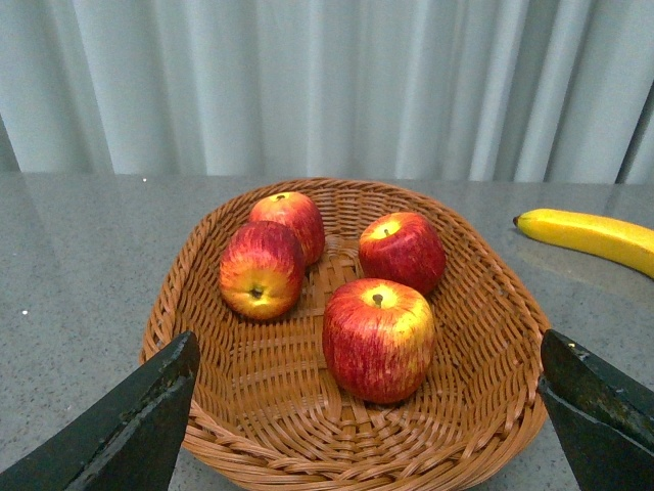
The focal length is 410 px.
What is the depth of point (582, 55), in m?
0.582
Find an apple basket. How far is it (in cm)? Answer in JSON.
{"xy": [273, 423], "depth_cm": 23.8}
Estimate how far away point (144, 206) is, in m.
0.545
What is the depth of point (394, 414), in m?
0.244
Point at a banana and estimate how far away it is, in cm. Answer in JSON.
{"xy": [618, 240], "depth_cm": 42.1}
